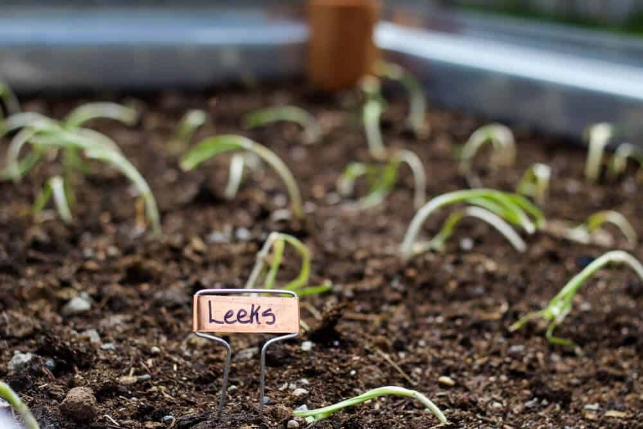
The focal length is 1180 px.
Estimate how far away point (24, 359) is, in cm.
73.5
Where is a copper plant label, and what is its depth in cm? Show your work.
Location: (245, 314)
Endpoints: (193, 313), (298, 316)
Size in pixels = sqrt((298 - 193)**2 + (316 - 313)**2) = 105 px
True size ~ 5.9 cm
Distance from the camera = focal length * true size / size in pixels = 1180 * 5.9 / 105 = 66.3 cm
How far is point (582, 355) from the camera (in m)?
0.801
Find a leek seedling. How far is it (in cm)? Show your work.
Location: (367, 397)
Endpoints: (292, 413), (429, 399)
Size in pixels = sqrt((429 - 292)**2 + (413 - 399)**2) = 138 px
True size ~ 7.9 cm
Distance from the camera = focal length * true size / size in pixels = 1180 * 7.9 / 138 = 67.6 cm
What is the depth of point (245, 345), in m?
0.774
